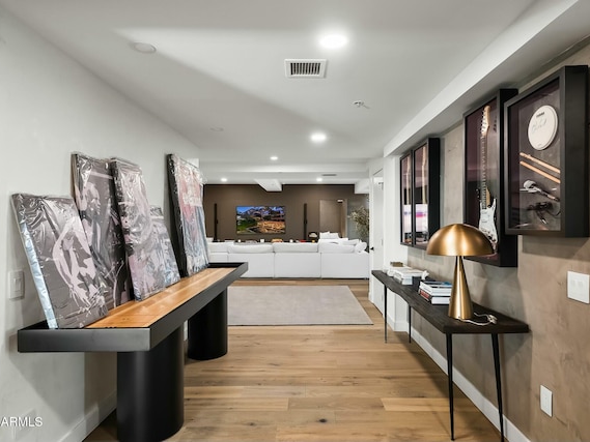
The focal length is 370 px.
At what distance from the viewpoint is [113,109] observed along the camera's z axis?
2710 mm

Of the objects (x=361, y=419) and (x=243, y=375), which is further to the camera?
(x=243, y=375)

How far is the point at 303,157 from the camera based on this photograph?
19.3 ft

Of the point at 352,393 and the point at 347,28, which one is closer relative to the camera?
the point at 347,28

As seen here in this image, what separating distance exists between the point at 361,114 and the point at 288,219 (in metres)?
8.33

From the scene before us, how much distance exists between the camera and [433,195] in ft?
11.4

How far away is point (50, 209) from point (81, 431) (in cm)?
137

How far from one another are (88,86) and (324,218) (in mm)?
9502

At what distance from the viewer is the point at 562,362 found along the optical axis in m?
1.81

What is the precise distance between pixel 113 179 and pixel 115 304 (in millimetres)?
823

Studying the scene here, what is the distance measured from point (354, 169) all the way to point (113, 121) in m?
4.91

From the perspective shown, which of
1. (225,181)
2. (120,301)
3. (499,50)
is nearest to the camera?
(499,50)

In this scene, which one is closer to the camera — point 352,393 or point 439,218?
point 352,393

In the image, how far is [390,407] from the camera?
2628 millimetres

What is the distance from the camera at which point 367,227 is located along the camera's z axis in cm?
984

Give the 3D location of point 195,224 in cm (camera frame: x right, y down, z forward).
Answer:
(-103, 3, 386)

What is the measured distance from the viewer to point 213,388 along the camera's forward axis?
2960 mm

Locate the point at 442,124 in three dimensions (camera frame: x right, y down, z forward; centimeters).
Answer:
(125, -82, 314)

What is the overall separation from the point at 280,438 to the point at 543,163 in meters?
2.13

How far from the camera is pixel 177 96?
2.88 m

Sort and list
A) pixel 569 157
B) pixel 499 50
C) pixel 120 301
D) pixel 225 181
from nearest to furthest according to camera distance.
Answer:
pixel 569 157, pixel 499 50, pixel 120 301, pixel 225 181

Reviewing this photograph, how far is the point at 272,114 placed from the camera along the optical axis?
3.37 meters

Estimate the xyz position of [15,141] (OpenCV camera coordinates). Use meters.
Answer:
(-1.31, -0.37, 1.77)
